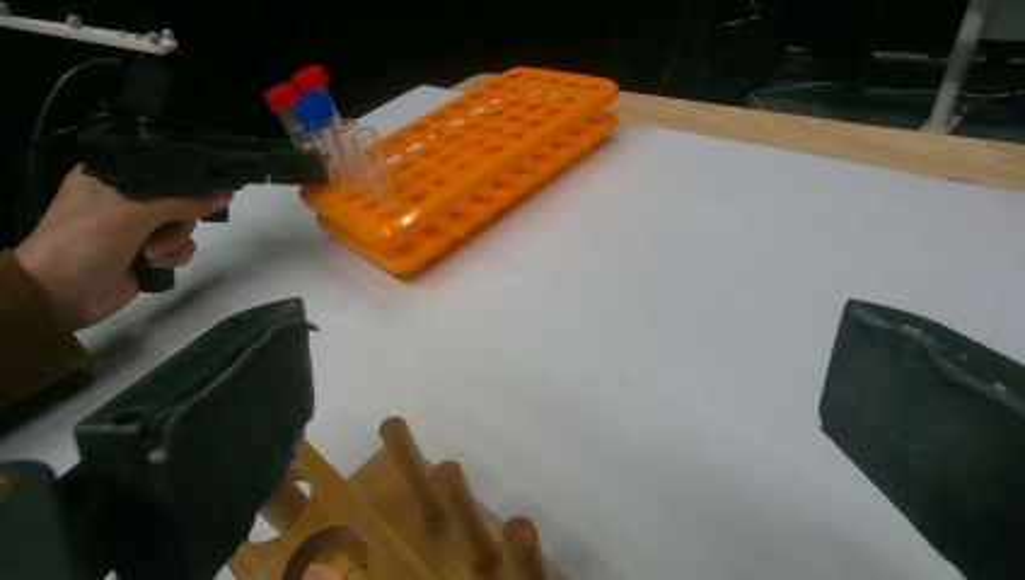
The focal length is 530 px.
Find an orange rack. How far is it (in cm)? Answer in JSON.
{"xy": [482, 151], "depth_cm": 38.0}
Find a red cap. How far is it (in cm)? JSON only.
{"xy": [284, 93], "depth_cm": 33.5}
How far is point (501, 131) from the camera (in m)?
0.396
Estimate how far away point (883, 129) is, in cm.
41.4
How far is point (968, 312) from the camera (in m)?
0.249
